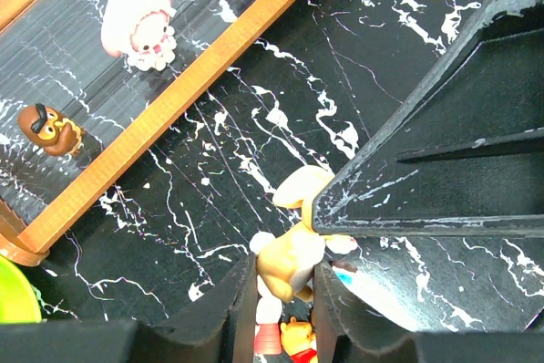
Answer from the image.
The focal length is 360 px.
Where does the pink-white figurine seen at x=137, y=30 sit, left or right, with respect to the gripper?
left

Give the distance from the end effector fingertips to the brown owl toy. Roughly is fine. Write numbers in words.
eight inches

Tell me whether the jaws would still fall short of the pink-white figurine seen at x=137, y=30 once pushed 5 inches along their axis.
yes

